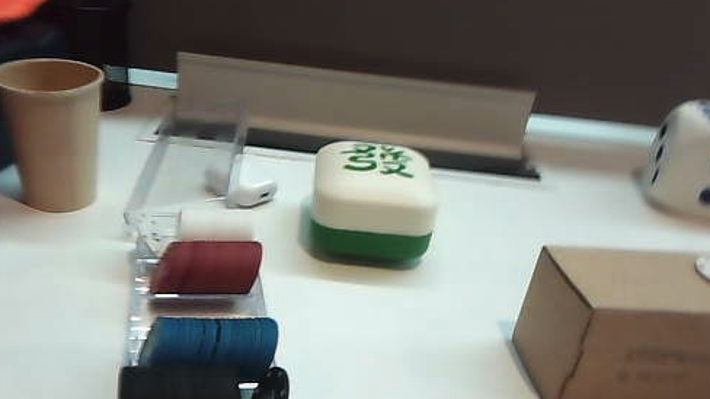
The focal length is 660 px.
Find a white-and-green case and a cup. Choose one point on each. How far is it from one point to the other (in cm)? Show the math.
White-and-green case: pixel (371, 201), depth ≈ 43.3 cm
Cup: pixel (53, 131), depth ≈ 44.7 cm
Difference across the image ≈ 21.9 cm
Depth difference = 44.7 - 43.3 = 1.4 cm
Total distance = √(difference across the image² + depth difference²) = √(21.9² + 1.4²) = 21.9 cm
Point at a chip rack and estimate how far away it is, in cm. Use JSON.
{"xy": [201, 370], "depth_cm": 29.7}
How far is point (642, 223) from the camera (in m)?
0.564
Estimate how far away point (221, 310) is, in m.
0.381
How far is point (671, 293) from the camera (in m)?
0.341
